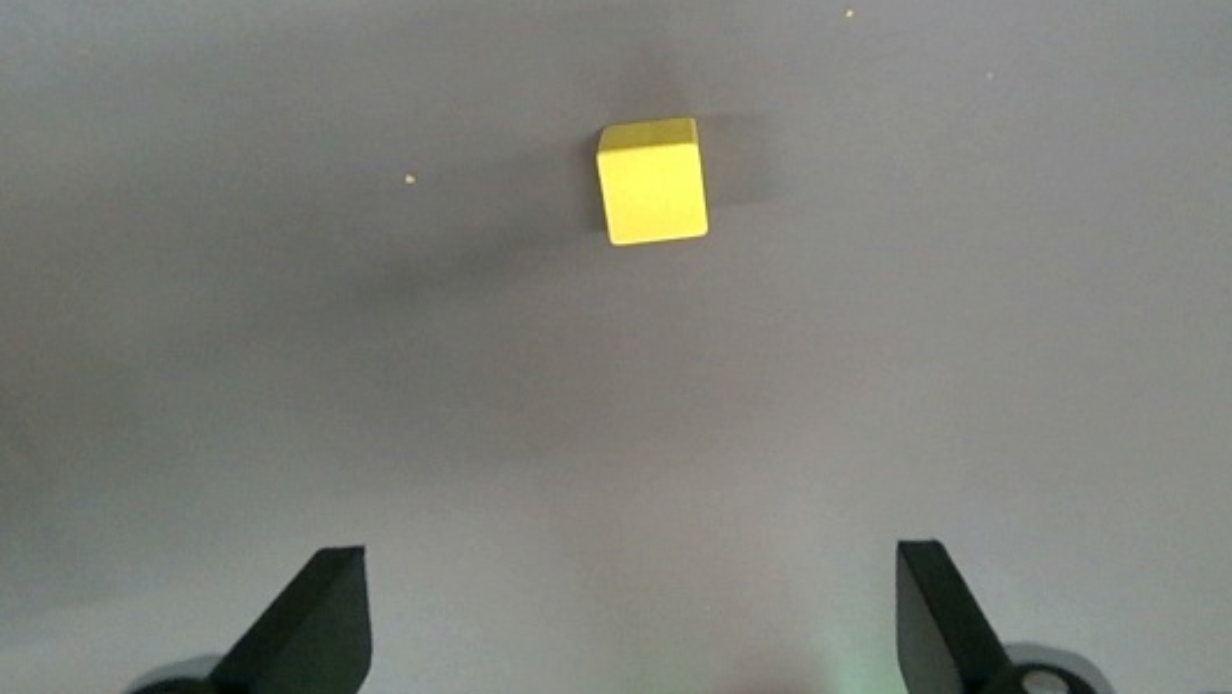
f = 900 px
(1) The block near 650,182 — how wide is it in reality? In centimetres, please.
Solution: 5.1 centimetres
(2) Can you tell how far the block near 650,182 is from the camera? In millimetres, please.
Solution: 438 millimetres
